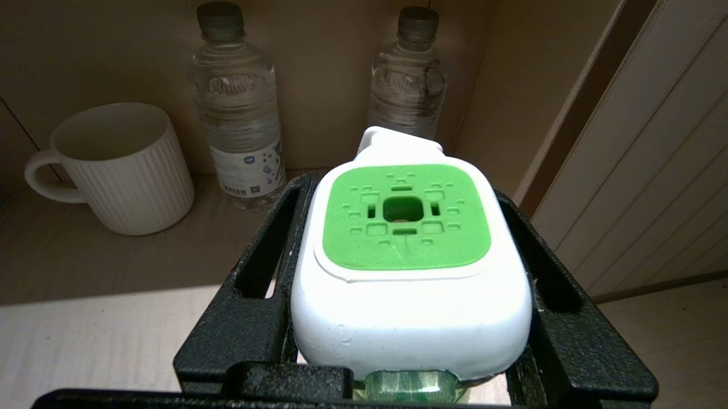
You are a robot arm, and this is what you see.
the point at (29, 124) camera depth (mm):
351
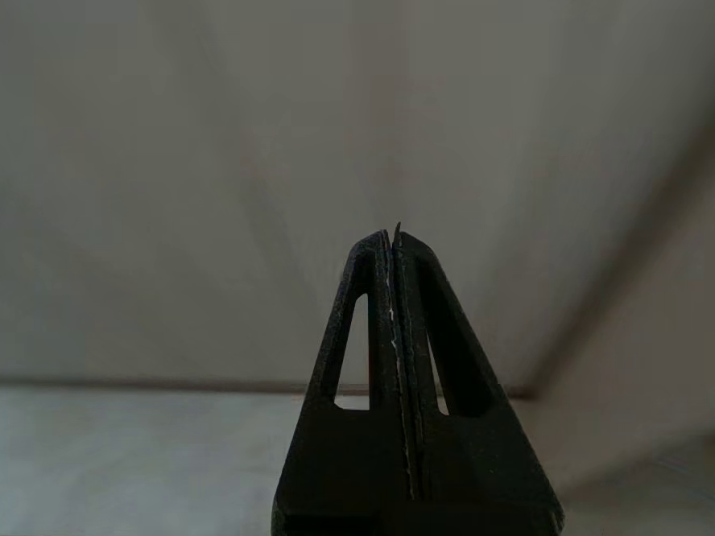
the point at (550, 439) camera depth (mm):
743
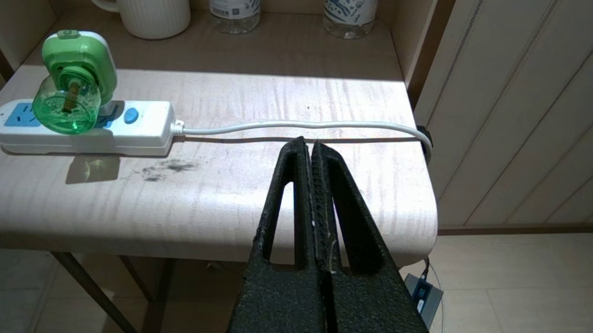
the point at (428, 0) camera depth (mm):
392
